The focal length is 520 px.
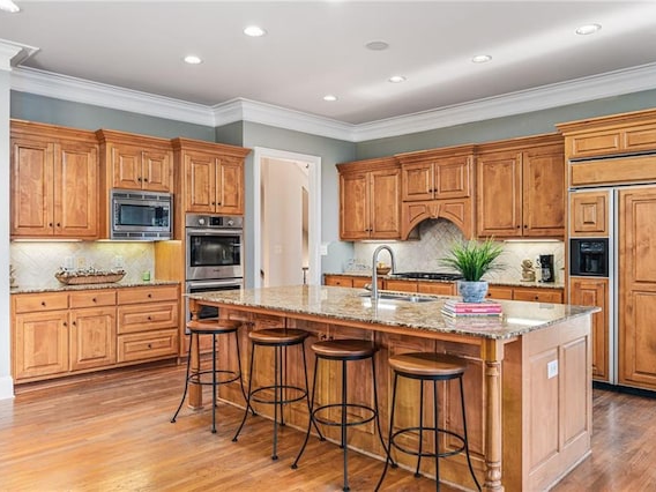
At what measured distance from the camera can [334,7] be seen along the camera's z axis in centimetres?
359

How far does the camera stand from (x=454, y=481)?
2760 mm

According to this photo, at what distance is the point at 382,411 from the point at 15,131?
408 centimetres

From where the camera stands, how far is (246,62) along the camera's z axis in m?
4.72

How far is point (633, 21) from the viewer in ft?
12.3

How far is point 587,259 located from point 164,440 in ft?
12.3

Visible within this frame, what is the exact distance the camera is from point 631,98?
4885mm

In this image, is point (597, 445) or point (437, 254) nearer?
point (597, 445)

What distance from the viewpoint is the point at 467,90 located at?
18.1ft

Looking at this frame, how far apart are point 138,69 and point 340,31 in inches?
82.3

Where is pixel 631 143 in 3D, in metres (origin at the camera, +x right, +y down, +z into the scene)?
(2.54, -0.86, 4.30)

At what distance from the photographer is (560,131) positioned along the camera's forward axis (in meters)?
4.77

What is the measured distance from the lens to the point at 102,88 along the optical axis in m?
5.46

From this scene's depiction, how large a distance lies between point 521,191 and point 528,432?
335 cm

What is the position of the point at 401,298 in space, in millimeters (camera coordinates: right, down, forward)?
(532, 381, 3765)

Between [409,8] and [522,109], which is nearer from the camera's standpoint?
[409,8]

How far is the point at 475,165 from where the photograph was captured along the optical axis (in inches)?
226

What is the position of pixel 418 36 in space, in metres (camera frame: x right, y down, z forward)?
(0.72, -1.66, 4.10)

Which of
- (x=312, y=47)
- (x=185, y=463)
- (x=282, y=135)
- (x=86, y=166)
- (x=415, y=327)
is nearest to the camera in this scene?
(x=415, y=327)

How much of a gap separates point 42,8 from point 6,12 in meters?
0.28

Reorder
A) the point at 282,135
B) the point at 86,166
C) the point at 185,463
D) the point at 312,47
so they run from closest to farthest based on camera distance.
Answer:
1. the point at 185,463
2. the point at 312,47
3. the point at 86,166
4. the point at 282,135

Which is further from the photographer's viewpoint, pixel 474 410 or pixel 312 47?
pixel 312 47

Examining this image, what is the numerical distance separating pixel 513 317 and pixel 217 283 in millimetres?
3799
